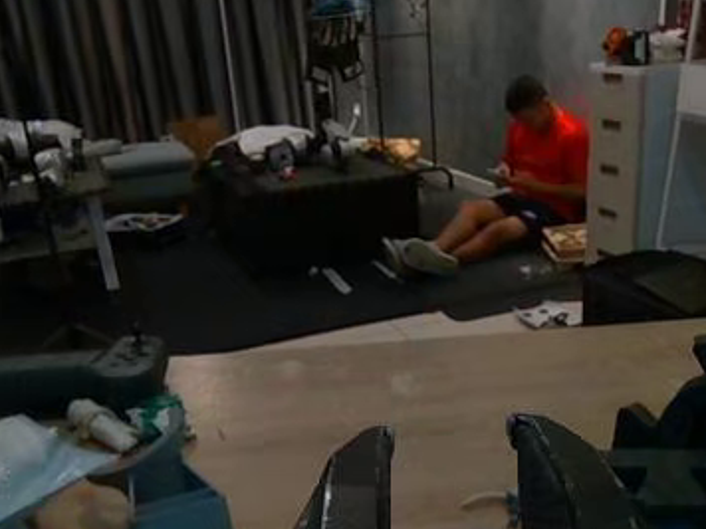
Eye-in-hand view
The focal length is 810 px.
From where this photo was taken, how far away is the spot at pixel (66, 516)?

approximately 44 centimetres

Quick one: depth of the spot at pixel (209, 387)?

approximately 58 centimetres

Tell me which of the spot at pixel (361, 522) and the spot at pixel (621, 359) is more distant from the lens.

the spot at pixel (621, 359)

